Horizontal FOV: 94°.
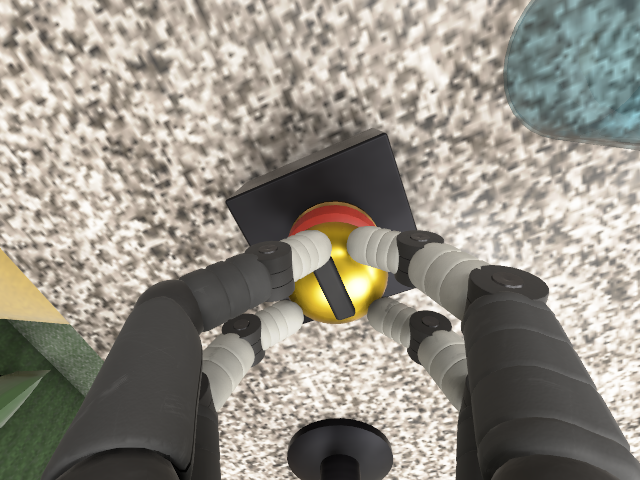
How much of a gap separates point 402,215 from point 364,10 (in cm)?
12.4

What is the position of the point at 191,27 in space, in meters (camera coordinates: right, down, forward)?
(-0.079, -0.130, 0.183)

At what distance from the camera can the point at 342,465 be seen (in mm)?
312

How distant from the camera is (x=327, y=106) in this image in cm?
19.8

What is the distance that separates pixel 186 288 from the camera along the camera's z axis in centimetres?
8.2

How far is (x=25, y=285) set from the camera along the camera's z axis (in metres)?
0.529

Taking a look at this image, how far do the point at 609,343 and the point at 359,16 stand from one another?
1.117 ft

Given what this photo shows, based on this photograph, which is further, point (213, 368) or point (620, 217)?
point (620, 217)

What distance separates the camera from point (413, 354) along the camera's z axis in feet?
0.397

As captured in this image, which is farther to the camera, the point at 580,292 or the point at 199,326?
the point at 580,292

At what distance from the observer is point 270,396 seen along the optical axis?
310 millimetres

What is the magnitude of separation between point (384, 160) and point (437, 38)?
8.9 centimetres

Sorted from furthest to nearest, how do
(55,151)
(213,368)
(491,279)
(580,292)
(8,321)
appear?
(8,321) → (580,292) → (55,151) → (213,368) → (491,279)

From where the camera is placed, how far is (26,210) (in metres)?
0.235

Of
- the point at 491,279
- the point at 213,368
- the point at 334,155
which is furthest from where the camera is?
the point at 334,155

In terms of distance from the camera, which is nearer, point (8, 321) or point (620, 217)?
point (620, 217)

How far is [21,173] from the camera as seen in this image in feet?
0.732

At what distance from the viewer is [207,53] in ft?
0.616

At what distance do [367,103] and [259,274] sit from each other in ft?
0.501

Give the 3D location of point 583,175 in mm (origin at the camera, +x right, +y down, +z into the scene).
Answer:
(186, -46, 210)

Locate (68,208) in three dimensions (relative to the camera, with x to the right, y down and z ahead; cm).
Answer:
(-19.7, -2.5, 23.3)

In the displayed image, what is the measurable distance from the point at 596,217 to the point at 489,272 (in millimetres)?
216

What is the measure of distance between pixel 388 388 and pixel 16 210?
360 millimetres
